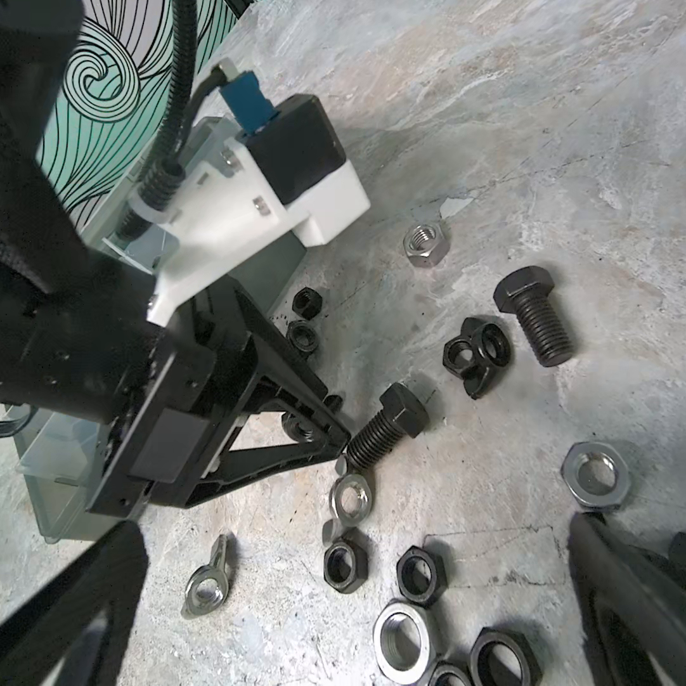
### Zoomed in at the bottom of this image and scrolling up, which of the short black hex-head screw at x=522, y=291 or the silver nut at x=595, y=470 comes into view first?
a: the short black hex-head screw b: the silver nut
b

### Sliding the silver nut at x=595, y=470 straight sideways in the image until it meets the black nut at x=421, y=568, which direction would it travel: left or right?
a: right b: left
b

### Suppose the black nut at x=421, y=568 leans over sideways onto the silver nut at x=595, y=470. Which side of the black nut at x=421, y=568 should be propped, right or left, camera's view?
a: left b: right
b

